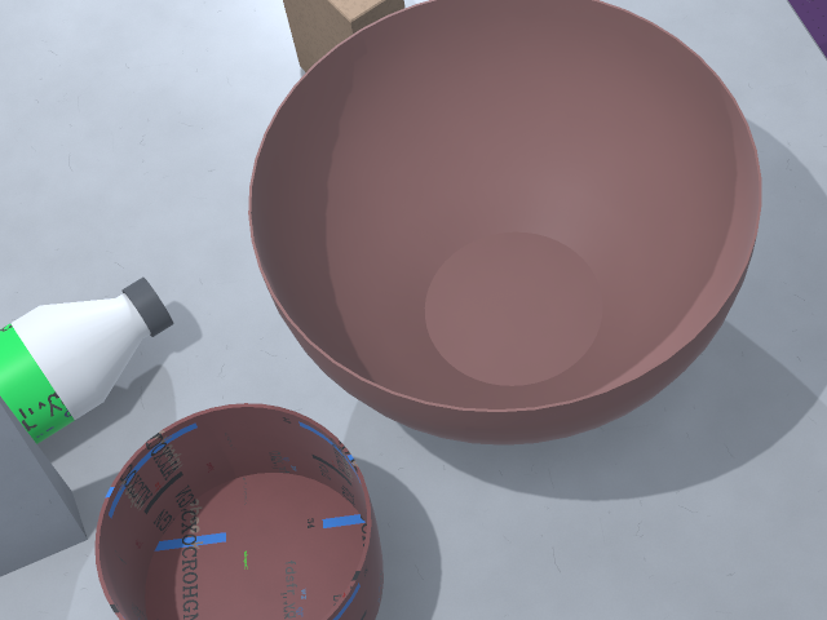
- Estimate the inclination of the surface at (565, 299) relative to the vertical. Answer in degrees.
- 90°
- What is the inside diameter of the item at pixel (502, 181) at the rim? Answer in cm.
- 24.1 centimeters
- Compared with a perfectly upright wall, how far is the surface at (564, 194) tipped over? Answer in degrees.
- 55°
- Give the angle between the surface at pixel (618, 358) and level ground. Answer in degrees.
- 36°
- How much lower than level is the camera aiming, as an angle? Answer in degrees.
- 59°
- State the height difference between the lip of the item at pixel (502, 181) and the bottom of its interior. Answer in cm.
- 11.8 centimeters
